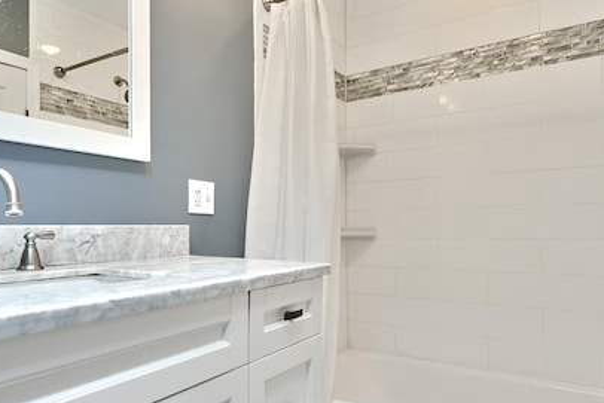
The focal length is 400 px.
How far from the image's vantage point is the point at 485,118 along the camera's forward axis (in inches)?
74.0

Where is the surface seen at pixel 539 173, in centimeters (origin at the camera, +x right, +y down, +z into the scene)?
(104, -12, 174)

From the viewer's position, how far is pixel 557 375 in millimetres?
1646

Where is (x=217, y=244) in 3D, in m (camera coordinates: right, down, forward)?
(-0.31, 0.16, 1.48)

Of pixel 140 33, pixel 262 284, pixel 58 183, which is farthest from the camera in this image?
pixel 140 33

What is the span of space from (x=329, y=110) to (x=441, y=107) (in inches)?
29.4

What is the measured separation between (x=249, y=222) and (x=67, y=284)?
78 centimetres

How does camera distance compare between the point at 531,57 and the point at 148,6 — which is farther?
the point at 531,57

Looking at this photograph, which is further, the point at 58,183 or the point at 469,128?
the point at 469,128

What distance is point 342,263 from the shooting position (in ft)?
7.29

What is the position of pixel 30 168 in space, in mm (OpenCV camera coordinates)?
(-658, -75, 998)

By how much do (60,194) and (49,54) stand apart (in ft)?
1.18

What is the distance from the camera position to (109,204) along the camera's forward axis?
1151mm

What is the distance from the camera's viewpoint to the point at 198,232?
1408mm

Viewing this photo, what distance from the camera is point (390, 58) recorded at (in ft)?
7.11

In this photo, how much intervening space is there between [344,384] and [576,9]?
1.98 m

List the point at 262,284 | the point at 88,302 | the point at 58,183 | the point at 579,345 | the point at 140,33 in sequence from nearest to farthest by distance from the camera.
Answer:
the point at 88,302 < the point at 262,284 < the point at 58,183 < the point at 140,33 < the point at 579,345

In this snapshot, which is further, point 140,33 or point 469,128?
point 469,128

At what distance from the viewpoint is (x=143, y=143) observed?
123 centimetres

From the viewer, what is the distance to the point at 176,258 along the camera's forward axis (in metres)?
1.27

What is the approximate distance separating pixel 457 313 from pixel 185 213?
1.36 m

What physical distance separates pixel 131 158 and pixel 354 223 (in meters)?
1.33

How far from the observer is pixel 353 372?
6.59 ft
